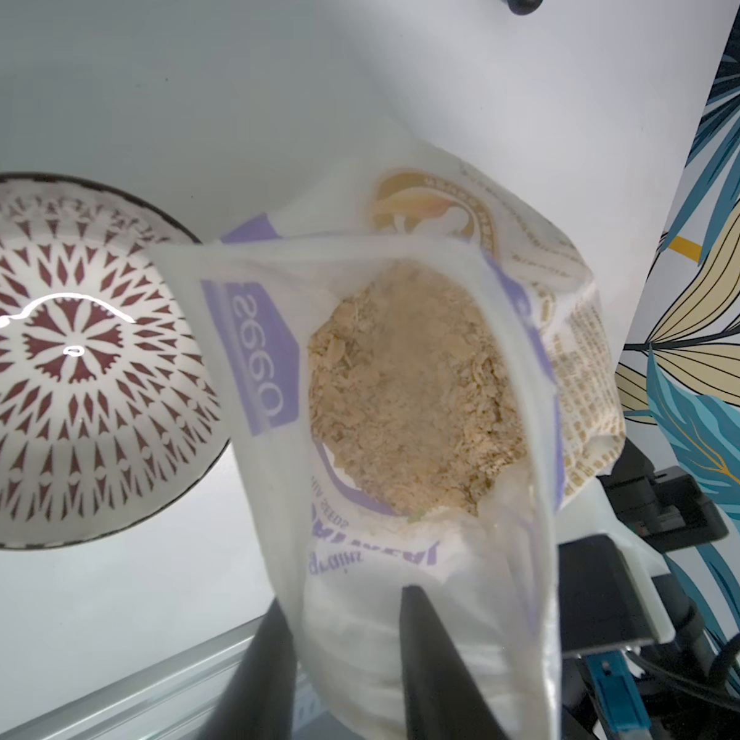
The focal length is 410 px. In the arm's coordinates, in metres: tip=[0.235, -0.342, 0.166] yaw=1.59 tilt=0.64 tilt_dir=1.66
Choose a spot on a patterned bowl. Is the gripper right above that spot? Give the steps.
Patterned bowl: pixel (10, 402)
Where the gripper would land: (192, 404)
Error right in the image: about -0.059 m
Error up in the image: about 0.010 m
Image right, in the arm's axes = (cos(yaw), sin(yaw)) = (cos(1.59), sin(1.59)) = (-0.019, 1.000)
Image up, in the arm's axes = (-sin(yaw), cos(yaw)) = (-1.000, -0.019)
Move = error right * image right + error up * image up = -0.059 * (-0.019, 1.000) + 0.010 * (-1.000, -0.019) = (-0.009, -0.059) m
Target = tip + move = (0.235, -0.342) + (-0.009, -0.059) = (0.226, -0.401) m
Distance to move = sqrt((-0.009)^2 + (-0.059)^2) = 0.060 m
Lined up (within 0.02 m)? 0.060 >= 0.02, so no
